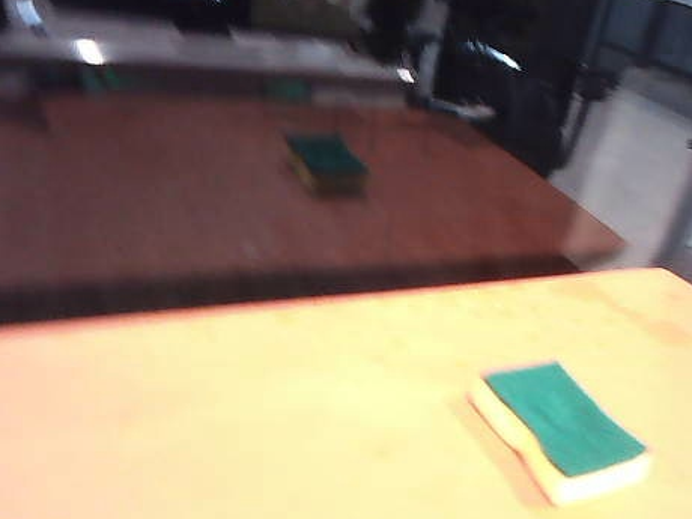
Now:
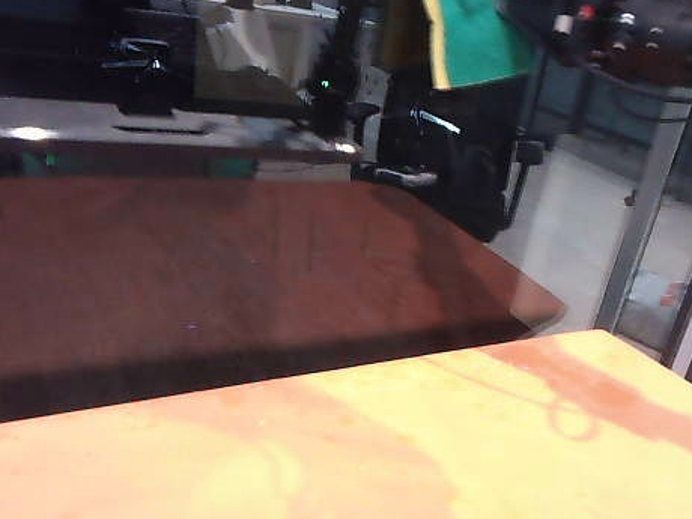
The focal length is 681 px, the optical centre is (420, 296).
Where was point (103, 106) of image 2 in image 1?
[160, 22]
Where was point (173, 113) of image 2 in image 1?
[231, 34]
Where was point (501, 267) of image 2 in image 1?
[559, 200]
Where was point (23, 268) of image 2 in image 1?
[82, 181]
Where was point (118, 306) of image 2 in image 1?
[174, 221]
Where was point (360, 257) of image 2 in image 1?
[414, 186]
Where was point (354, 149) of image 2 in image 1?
[410, 77]
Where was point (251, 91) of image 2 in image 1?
[309, 15]
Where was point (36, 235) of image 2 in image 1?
[95, 149]
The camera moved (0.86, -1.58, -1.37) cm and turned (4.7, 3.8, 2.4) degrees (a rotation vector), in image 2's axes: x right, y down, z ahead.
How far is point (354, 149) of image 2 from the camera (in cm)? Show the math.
Same point in image 1: (410, 77)
Lens distortion: small
Corrected for the turn = (410, 77) rotated by (-4.7, -3.8, -2.4) degrees = (358, 138)
Parallax in y = 138 - 149 = -11 px
Pixels from centre = 138 - 296 = -158 px
Depth = (focal length * move down - pixels from centre * move ahead) / parallax = (681 * (-1.58) - (-158) * (-1.37)) / (-11) = (-1075.98 - 216.46) / (-11) = -1292.44 / (-11) = 117.5 cm
